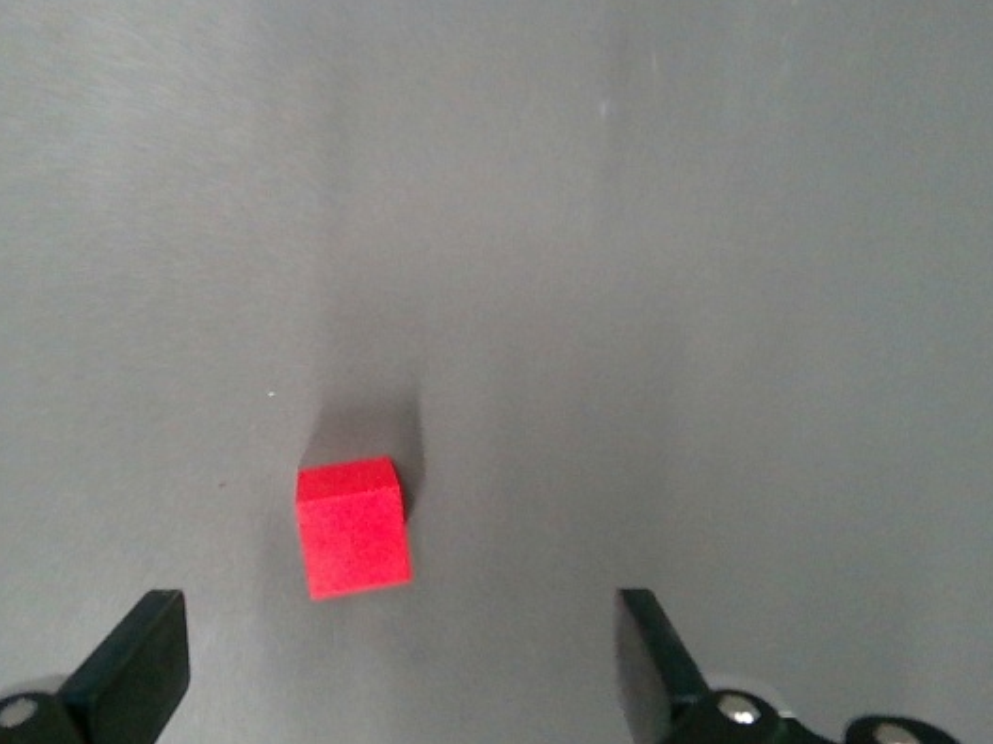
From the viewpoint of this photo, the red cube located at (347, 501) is 24 cm away.
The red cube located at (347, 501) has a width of 3 cm.
